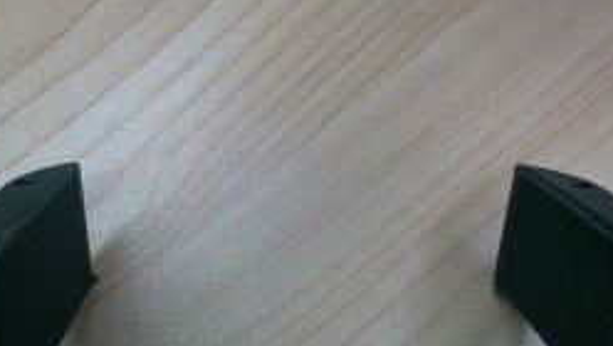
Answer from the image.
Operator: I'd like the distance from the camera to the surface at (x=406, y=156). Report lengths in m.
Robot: 0.118 metres
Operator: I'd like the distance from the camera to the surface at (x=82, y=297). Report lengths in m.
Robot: 0.094 metres
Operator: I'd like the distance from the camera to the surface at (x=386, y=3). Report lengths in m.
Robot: 0.138 metres
